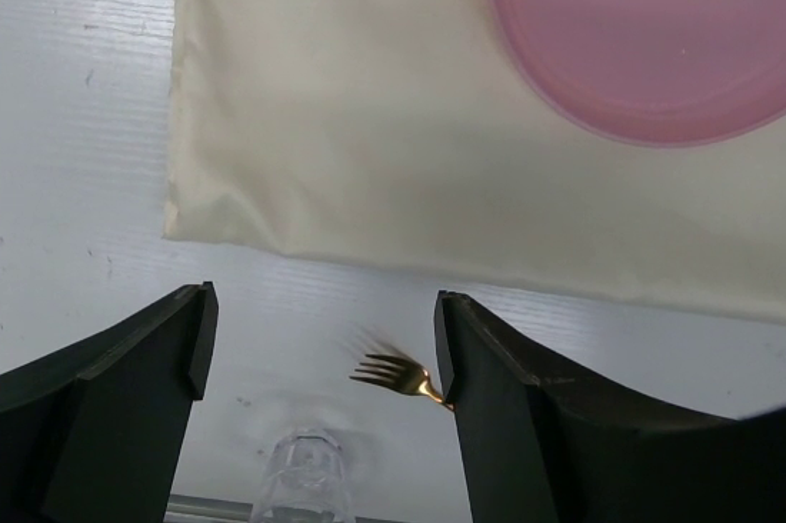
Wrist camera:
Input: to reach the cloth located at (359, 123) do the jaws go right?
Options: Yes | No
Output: Yes
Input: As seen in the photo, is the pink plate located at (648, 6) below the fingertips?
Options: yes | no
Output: no
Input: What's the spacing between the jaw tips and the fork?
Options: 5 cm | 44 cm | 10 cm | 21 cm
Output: 21 cm
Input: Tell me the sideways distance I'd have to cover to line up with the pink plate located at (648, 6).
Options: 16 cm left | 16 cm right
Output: 16 cm right
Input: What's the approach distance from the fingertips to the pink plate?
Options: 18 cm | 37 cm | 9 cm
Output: 18 cm
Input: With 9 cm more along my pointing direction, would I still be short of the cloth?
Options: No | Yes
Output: Yes
